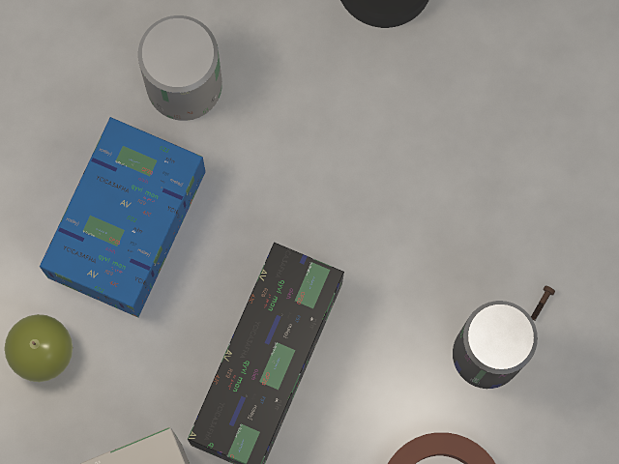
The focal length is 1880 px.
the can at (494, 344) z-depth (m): 1.7
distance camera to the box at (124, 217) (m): 1.7
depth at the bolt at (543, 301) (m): 1.8
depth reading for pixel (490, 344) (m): 1.7
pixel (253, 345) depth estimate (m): 1.7
